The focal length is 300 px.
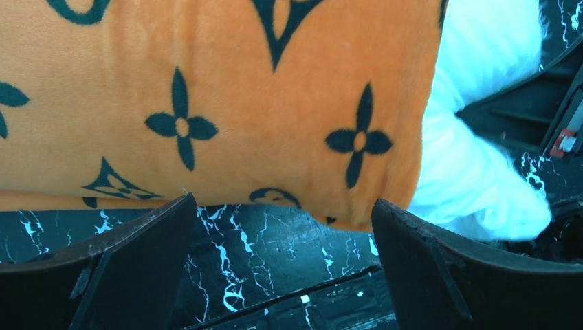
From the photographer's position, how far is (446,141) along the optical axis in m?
0.207

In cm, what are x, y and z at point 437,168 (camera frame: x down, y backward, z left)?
(0.0, -20.7, -10.6)

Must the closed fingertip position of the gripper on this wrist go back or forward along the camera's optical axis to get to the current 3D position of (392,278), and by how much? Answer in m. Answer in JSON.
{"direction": "back", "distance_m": 0.029}

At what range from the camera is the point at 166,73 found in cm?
17.0

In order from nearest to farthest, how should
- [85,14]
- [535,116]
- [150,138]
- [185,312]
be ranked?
[85,14], [150,138], [535,116], [185,312]

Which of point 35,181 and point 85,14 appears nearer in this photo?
point 85,14

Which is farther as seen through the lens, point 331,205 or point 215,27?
point 331,205

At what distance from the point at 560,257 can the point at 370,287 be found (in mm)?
272

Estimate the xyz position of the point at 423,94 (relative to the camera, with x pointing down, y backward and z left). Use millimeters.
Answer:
(-45, -181, -84)

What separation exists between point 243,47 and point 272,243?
27.8cm

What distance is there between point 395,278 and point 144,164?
0.561ft

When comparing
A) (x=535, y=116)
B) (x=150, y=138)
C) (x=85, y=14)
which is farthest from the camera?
(x=535, y=116)

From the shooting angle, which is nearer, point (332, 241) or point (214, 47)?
point (214, 47)

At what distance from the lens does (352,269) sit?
0.397 metres

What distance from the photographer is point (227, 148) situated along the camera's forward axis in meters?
0.192

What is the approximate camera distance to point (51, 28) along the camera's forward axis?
15.9cm

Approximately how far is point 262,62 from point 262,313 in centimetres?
33.4

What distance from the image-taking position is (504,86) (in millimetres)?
250

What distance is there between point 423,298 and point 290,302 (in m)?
0.330

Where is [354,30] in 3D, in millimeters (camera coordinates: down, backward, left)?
(-79, -170, -39)

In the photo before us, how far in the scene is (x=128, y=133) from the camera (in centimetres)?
18.8

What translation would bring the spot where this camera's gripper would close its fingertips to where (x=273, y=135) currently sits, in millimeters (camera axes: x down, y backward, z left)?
(-38, -37, 6)

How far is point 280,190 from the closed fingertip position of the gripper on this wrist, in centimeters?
6.9

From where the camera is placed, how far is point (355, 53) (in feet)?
0.571

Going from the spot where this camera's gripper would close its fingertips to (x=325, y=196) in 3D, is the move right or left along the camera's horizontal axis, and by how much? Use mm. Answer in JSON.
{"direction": "right", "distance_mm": 31}

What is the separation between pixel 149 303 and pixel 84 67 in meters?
0.139

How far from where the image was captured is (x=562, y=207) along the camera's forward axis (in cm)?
42.2
